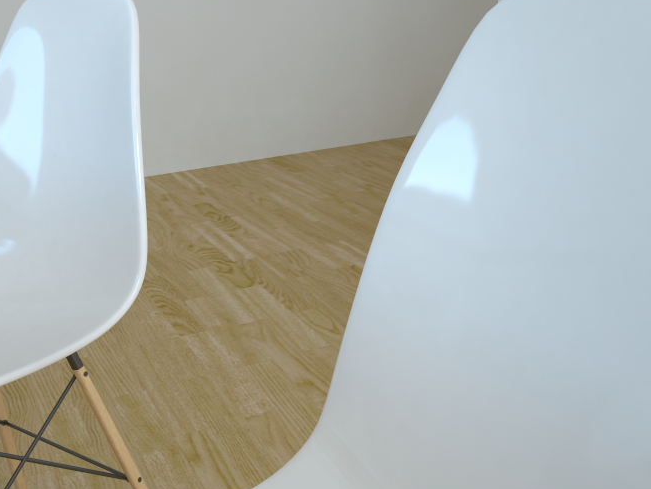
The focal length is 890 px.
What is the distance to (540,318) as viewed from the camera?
62 cm

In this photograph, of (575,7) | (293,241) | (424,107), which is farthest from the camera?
(424,107)

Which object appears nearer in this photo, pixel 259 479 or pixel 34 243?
pixel 34 243

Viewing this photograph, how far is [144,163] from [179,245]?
1006 millimetres

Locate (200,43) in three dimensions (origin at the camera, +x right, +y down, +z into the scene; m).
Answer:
(-0.54, -0.88, 3.78)

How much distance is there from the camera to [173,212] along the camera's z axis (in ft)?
10.8

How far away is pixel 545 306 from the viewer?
0.61m

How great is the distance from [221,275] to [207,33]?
1.53 m

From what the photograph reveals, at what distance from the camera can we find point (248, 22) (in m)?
3.85

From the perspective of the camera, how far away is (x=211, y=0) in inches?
147

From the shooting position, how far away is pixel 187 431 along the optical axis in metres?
1.82

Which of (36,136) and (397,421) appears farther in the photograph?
(36,136)

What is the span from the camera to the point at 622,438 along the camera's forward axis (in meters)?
0.54

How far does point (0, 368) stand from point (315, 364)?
3.58ft

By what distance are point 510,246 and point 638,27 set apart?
179mm

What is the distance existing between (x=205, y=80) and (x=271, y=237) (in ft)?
3.83

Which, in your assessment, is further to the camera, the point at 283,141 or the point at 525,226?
the point at 283,141

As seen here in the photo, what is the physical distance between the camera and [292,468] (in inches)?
31.3

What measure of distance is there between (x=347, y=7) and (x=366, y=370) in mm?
3494

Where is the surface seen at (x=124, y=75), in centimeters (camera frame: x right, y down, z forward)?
(-28, -23, 118)

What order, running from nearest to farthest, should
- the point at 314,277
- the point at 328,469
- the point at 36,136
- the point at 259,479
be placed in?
the point at 328,469
the point at 36,136
the point at 259,479
the point at 314,277

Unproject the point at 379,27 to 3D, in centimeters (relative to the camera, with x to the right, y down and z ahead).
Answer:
(26, -103, 414)

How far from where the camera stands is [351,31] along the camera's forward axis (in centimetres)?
408
